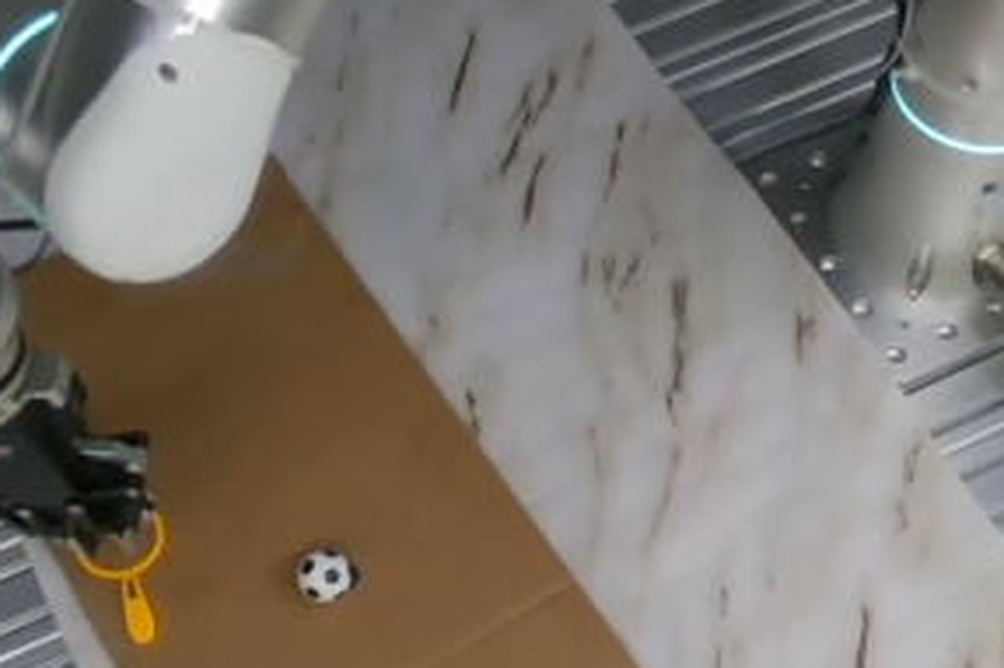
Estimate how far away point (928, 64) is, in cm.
104.5
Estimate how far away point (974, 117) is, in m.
1.053
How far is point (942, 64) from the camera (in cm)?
103.4
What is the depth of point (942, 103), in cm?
105.6
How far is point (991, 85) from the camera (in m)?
1.026
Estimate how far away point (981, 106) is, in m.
1.043
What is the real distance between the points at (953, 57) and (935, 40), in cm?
1.6
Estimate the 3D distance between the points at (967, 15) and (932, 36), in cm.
3.8
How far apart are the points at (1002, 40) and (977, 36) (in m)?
0.015
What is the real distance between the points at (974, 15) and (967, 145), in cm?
10.6
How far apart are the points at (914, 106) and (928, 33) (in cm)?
6.0
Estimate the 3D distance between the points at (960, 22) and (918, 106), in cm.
8.3
